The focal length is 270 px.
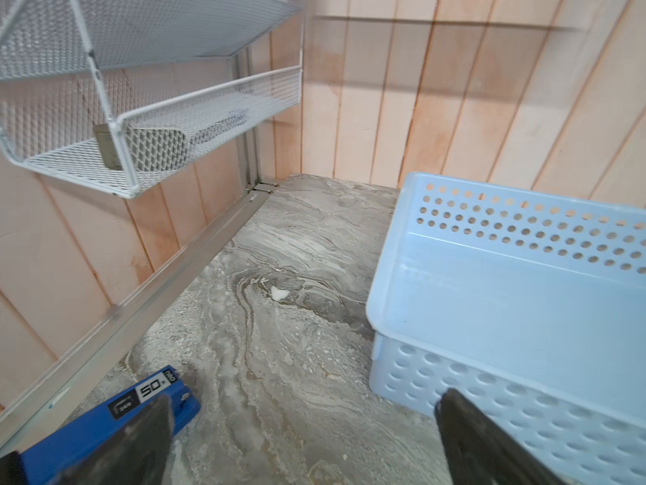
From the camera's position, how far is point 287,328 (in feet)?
0.842

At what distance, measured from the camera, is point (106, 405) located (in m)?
0.159

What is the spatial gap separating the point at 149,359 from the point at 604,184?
0.620 metres

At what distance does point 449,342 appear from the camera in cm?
25.4

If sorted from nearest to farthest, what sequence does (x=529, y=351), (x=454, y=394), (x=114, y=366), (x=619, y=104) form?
1. (x=454, y=394)
2. (x=114, y=366)
3. (x=529, y=351)
4. (x=619, y=104)

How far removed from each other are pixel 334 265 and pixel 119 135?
0.778ft

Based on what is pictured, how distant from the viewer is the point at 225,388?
20.9 centimetres

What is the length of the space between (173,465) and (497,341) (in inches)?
10.93

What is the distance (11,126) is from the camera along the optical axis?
187 mm

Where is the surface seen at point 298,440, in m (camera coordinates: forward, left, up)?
(0.186, 0.017, -0.129)

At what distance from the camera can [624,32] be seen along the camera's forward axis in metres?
0.347

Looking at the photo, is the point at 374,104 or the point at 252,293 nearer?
the point at 252,293

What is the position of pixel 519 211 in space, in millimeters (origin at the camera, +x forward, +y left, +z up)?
(329, -226, 33)

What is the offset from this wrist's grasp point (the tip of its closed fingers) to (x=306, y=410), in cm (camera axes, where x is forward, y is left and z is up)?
(10.8, 0.7, -6.6)

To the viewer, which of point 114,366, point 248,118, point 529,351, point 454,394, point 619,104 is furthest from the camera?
point 619,104

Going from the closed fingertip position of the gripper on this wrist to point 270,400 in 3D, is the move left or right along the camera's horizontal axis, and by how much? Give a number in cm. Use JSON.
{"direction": "left", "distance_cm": 3.5}

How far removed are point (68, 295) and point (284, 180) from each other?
1.216 feet

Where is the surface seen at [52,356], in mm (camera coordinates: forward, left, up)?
(249, 268, -105)

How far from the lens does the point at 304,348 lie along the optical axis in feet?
0.793

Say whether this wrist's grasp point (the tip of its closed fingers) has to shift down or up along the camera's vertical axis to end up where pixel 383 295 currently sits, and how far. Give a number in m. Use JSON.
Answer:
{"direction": "up", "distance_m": 0.019}

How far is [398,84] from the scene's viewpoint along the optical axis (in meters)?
0.419

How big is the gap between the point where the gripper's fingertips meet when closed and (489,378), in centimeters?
12.2

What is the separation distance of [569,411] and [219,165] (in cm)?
48.7

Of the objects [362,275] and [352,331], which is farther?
[362,275]

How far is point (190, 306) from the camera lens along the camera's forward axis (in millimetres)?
271

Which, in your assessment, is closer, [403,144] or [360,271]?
[360,271]

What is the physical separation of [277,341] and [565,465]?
21.7cm
